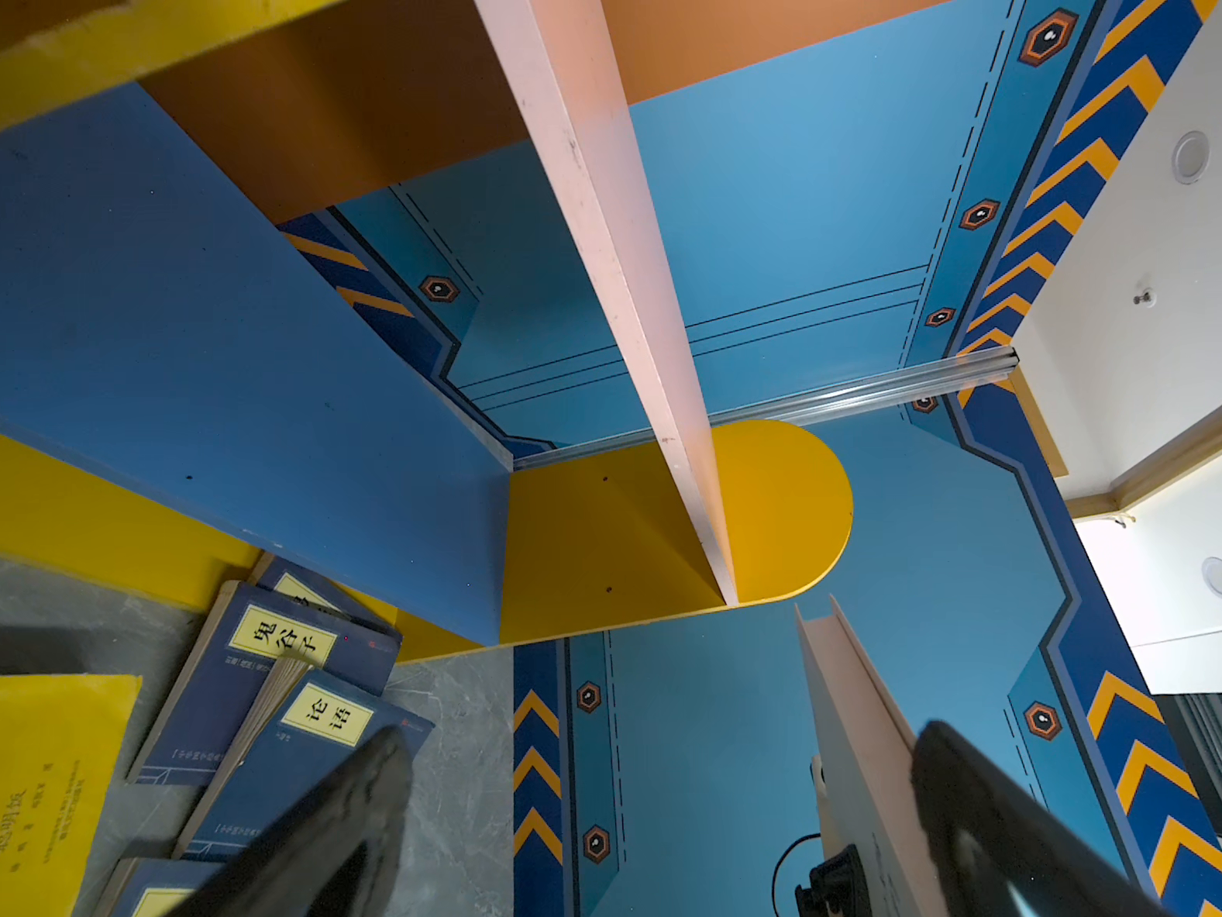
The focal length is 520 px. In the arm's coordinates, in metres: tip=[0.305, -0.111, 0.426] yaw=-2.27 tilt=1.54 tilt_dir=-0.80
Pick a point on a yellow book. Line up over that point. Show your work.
Yellow book: at (51, 770)
Where the gripper would land: left of the image
Gap right in the image ≈ 0.108 m
Gap up in the image ≈ 0.106 m
Image right, in the arm's axes = (cos(yaw), sin(yaw)) = (cos(-2.27), sin(-2.27)) = (-0.644, -0.765)
Image up, in the arm's axes = (-sin(yaw), cos(yaw)) = (0.765, -0.644)
Move = gap right × image right + gap up × image up = 0.108 × (-0.644, -0.765) + 0.106 × (0.765, -0.644) = (0.012, -0.151) m
New position = tip + move = (0.305, -0.111) + (0.012, -0.151) = (0.317, -0.262) m
Distance to move = √(0.012² + (-0.151)²) = 0.151 m
Lined up already (within 0.02 m)? 0.151 ≥ 0.02, so no
